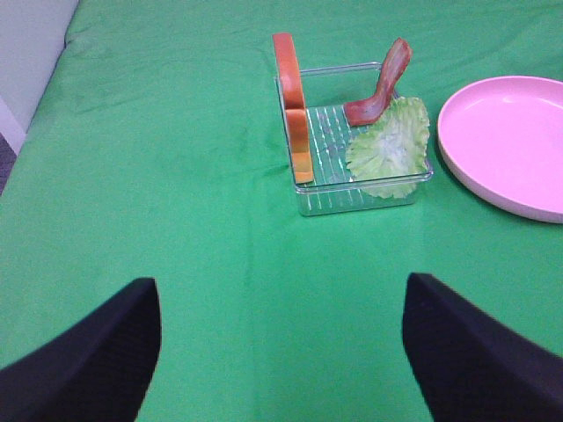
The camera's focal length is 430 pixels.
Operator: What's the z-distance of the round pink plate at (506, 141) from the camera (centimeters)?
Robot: 49.0 cm.
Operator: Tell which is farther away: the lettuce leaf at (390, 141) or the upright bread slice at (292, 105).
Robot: The lettuce leaf.
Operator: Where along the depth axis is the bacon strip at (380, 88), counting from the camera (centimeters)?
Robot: 52.2 cm.
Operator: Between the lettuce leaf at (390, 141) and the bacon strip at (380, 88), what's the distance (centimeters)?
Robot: 8.1 cm.
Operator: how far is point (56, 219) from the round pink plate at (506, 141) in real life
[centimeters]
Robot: 49.5 cm.
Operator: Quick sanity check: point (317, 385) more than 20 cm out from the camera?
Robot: Yes.
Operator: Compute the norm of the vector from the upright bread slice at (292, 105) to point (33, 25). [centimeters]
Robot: 45.2 cm.
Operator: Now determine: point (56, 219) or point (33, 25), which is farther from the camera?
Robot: Point (33, 25).
